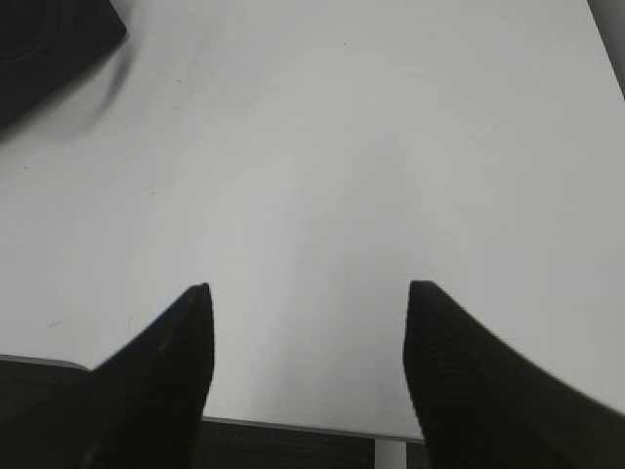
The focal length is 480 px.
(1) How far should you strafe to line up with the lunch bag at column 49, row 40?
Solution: 19.4 cm left
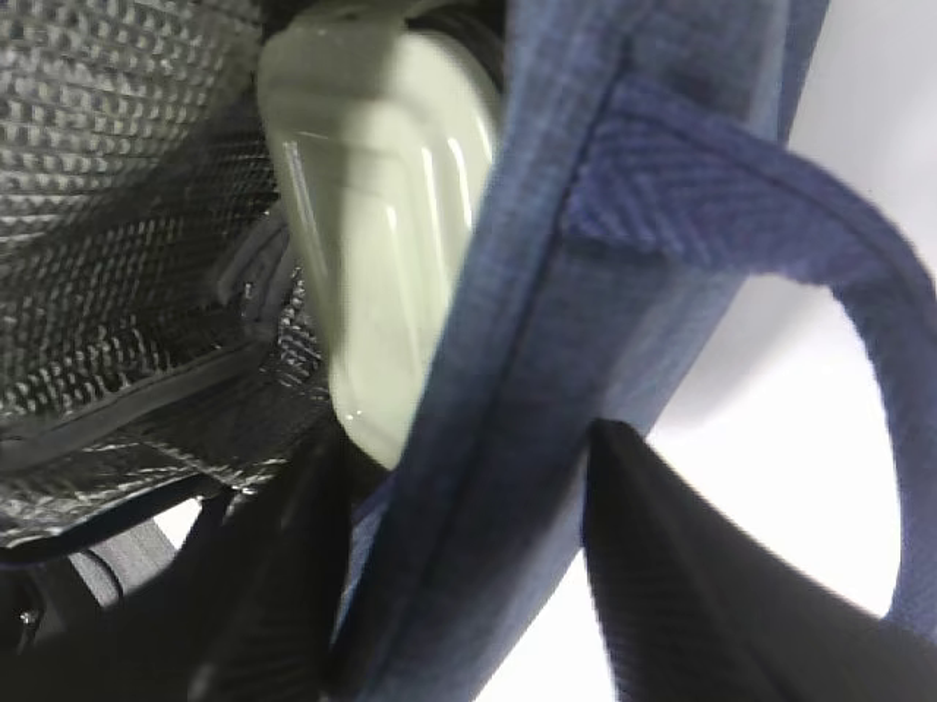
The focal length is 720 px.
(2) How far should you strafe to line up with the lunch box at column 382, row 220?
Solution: 1.8 cm left
